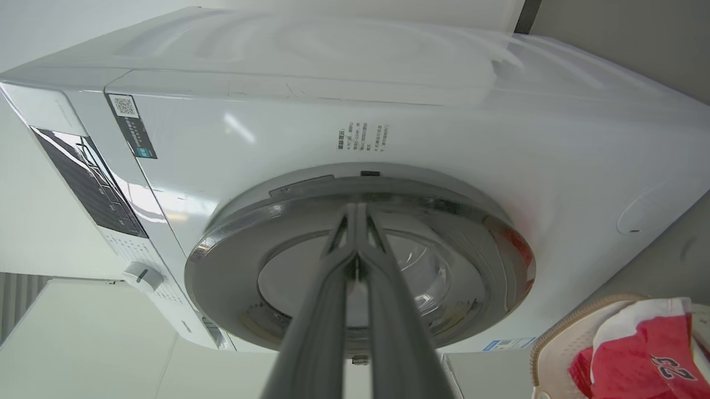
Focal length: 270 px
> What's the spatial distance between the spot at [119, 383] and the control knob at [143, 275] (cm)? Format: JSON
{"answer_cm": 115.2}
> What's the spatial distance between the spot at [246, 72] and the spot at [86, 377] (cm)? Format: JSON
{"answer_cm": 156.9}
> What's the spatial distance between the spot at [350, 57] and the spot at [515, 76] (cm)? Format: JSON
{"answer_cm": 21.7}
